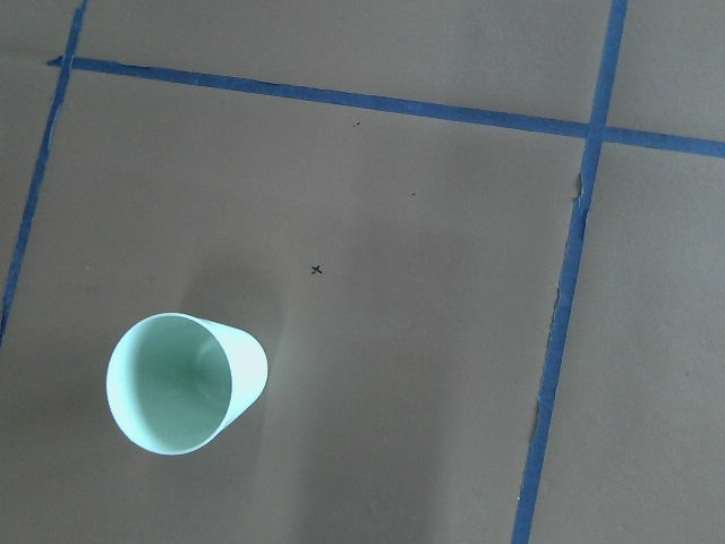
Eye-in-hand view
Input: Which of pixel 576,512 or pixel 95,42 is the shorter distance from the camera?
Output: Pixel 576,512.
